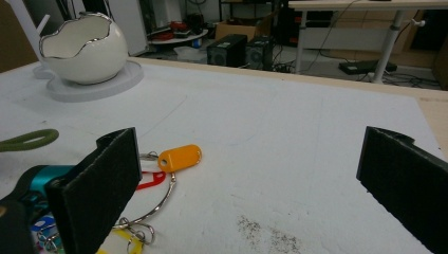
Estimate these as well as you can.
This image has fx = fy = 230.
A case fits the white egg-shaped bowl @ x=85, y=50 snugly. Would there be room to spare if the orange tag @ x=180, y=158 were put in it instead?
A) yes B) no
A) yes
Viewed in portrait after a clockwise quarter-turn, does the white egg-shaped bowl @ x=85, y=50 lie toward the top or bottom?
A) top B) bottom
A) top
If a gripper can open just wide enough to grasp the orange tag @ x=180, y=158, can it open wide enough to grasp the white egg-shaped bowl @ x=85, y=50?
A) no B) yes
A) no
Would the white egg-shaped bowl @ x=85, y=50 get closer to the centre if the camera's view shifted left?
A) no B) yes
B) yes
